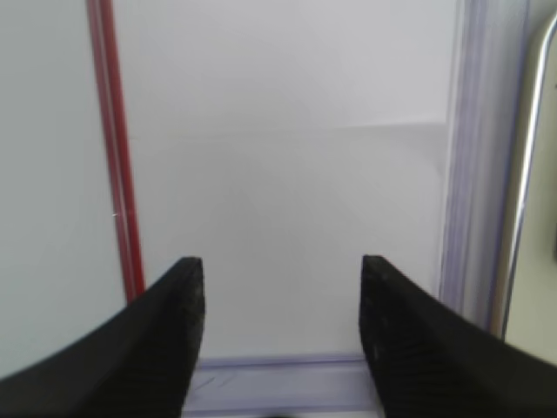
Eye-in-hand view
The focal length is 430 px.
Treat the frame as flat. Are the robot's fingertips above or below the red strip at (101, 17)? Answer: The robot's fingertips appear below the red strip at (101, 17) in the frame.
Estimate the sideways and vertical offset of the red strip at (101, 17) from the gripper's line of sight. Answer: Shift 0.079 metres left and 0.071 metres up.
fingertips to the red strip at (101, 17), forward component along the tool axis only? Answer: Around 0.104 metres forward.
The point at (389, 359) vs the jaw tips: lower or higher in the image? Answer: In the image, the point at (389, 359) appears lower than the jaw tips.
